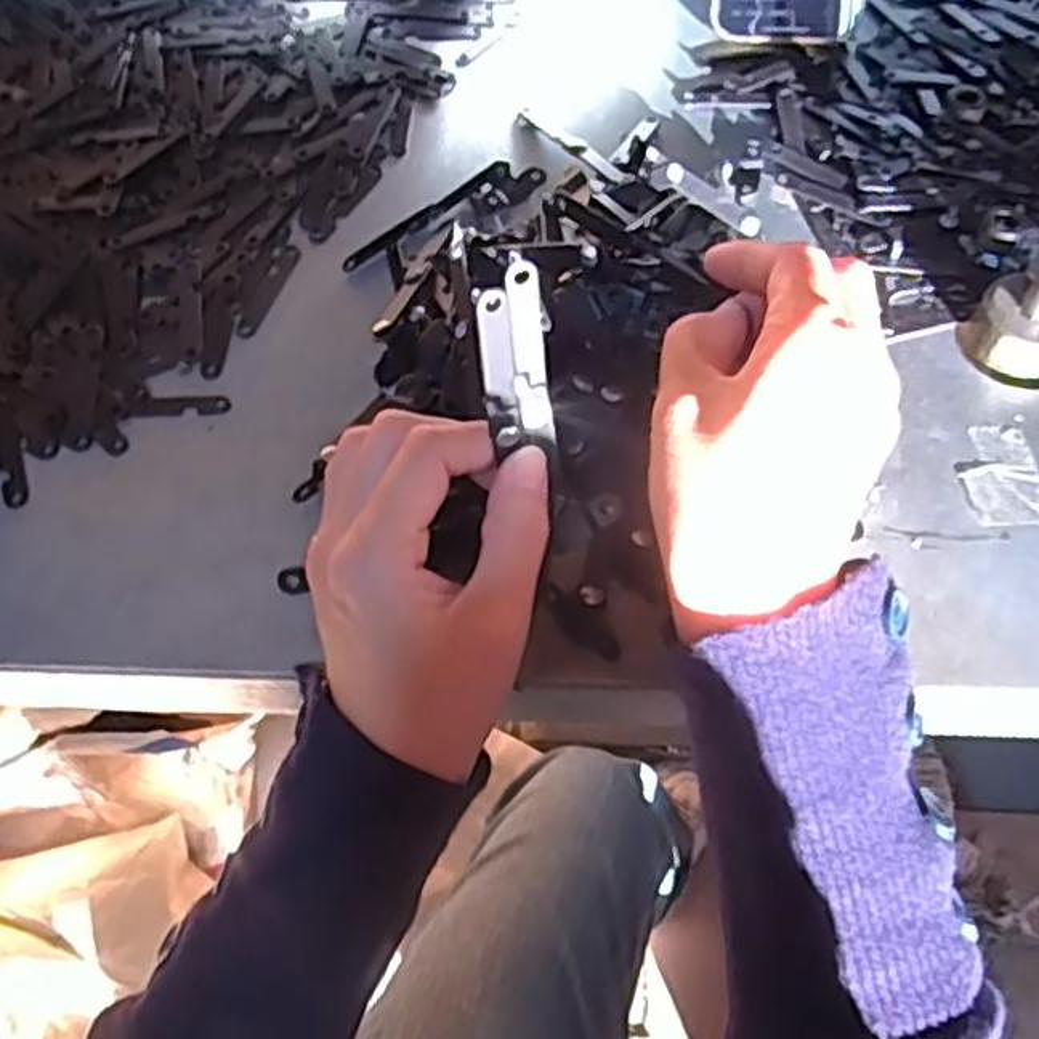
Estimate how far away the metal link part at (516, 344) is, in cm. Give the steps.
Edge pixels: (514, 255), (529, 445)
Real size ≈ 5.1 cm
Apparent size = sqrt((529 - 514)^2 + (445 - 255)^2) = 191 px
Focal length ≈ 980 px
Depth = focal length * real size / apparent size = 980 * 5.1 / 191 = 26.2 cm
